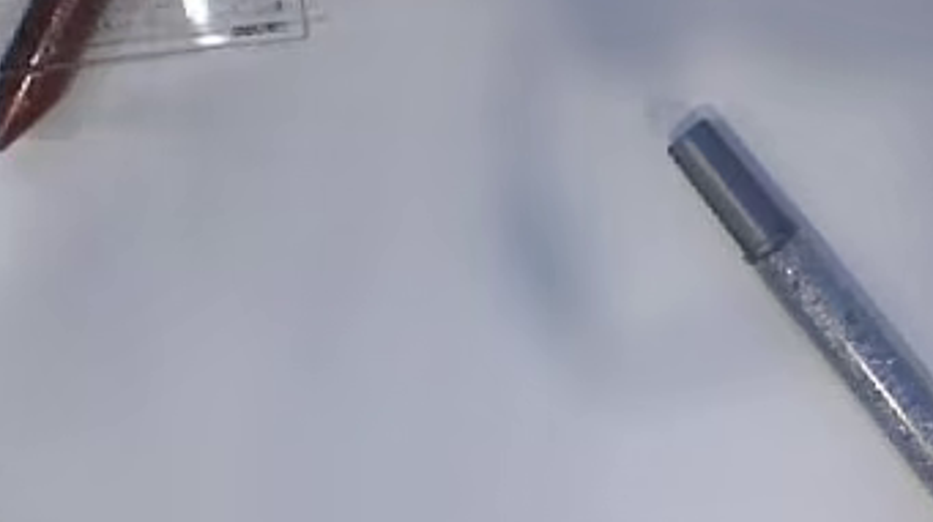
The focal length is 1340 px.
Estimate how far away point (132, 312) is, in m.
0.33
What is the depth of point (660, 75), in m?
0.30
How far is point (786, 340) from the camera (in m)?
0.31
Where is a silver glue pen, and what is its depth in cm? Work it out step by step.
Position in the image: (868, 353)
Edges: (835, 371), (893, 325)
Apparent span = √((893 - 835)² + (371 - 325)²) = 74 px
Real span ≈ 1.8 cm
Depth = focal length × real span / apparent span = 1340 × 1.8 / 74 = 32.6 cm
